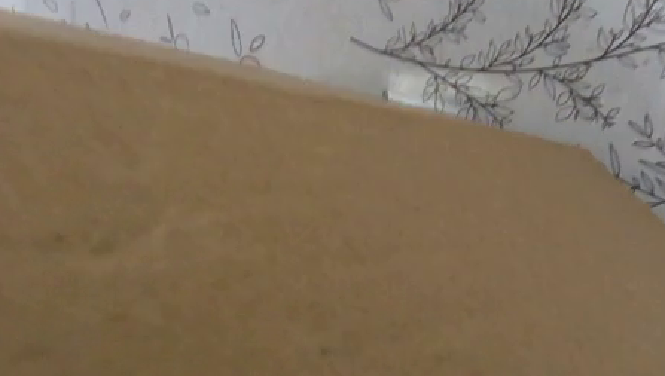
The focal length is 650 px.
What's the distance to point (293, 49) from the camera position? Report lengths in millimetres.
around 202 mm
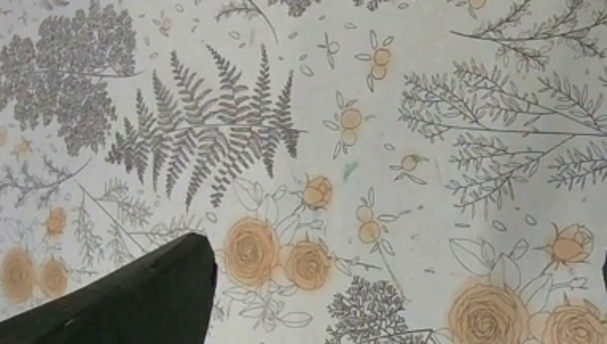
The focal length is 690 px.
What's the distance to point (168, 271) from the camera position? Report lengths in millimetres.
around 127 mm
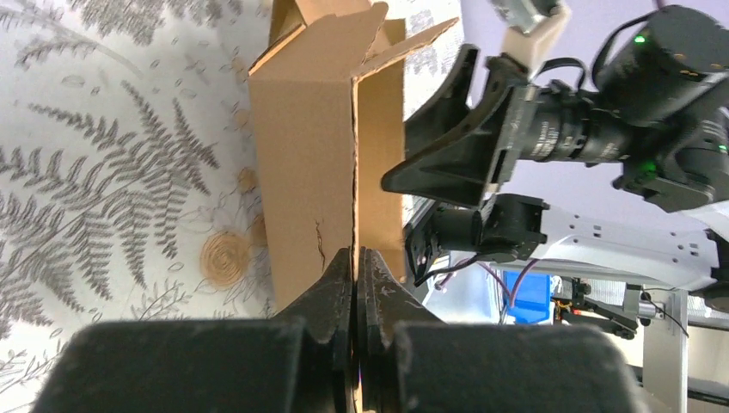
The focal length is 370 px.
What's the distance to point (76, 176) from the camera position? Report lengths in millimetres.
around 177 mm
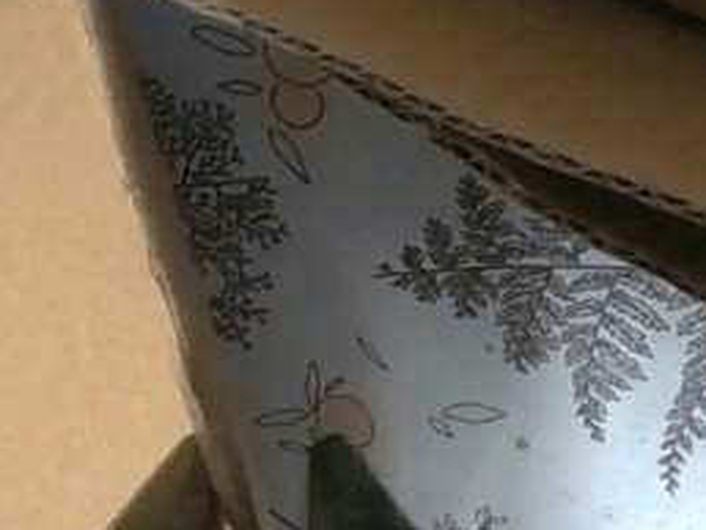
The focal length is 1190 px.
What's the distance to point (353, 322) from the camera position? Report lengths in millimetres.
around 186 mm
